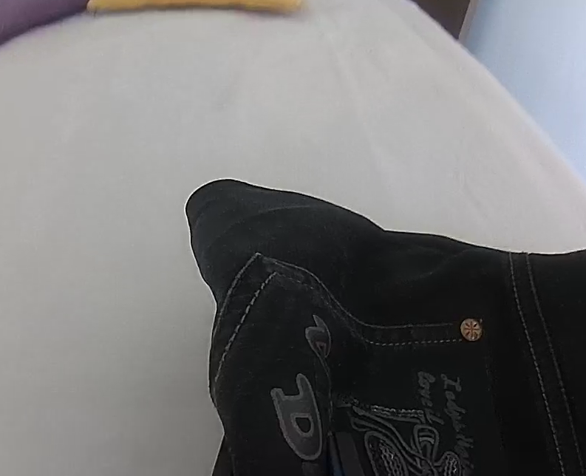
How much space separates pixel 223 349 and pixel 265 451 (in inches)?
1.28

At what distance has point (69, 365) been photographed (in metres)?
0.251

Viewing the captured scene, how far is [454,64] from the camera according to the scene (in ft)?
2.518

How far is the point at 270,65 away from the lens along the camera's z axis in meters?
0.617

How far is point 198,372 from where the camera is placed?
10.23 inches

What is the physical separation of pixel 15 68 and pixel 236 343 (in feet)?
2.291

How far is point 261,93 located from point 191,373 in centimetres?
38.4

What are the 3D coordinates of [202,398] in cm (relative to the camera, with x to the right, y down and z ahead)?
(-5.2, 9.0, 24.8)

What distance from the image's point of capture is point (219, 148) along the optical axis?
0.439 metres

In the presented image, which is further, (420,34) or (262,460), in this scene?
(420,34)

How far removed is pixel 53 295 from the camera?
289mm

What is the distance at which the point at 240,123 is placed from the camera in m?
0.480

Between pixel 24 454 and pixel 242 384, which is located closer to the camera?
pixel 242 384

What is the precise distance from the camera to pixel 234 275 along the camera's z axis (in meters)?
0.144

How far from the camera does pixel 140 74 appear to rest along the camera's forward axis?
0.564 meters

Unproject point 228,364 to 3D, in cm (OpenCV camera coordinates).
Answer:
(-1.7, 3.3, 11.5)

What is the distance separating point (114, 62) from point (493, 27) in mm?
2120

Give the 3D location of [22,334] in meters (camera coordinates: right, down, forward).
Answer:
(-0.180, 0.056, 0.262)

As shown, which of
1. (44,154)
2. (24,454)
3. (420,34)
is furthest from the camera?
(420,34)

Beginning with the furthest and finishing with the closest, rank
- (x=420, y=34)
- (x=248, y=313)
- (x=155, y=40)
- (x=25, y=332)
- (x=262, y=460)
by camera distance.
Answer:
(x=420, y=34) → (x=155, y=40) → (x=25, y=332) → (x=248, y=313) → (x=262, y=460)

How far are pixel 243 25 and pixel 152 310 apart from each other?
63.7 cm

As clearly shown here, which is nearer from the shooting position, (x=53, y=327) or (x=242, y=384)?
(x=242, y=384)

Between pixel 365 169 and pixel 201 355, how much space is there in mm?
256
